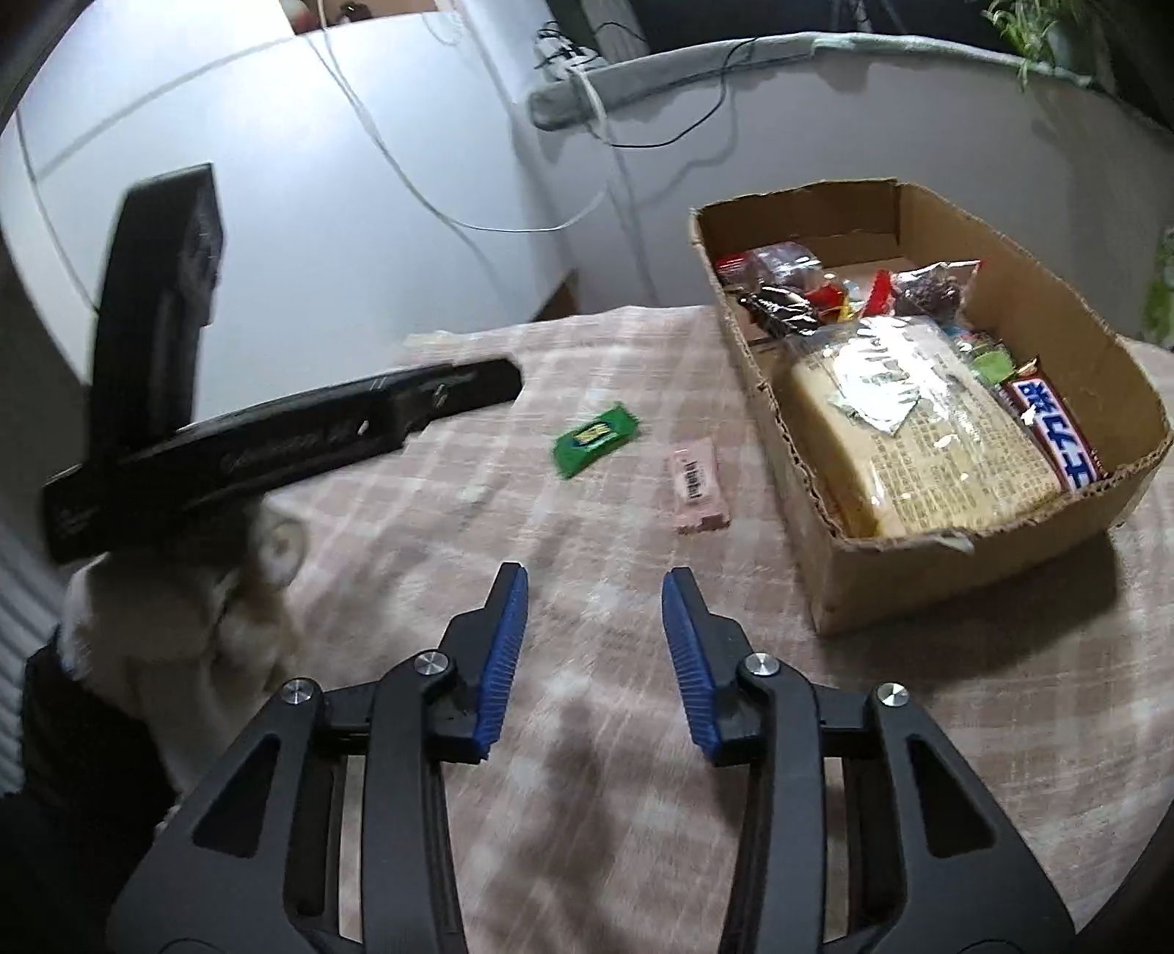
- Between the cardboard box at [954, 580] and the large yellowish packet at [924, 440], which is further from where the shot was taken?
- the large yellowish packet
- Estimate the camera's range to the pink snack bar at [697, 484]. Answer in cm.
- 18.8 centimeters
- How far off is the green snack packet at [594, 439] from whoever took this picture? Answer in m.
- 0.227 meters
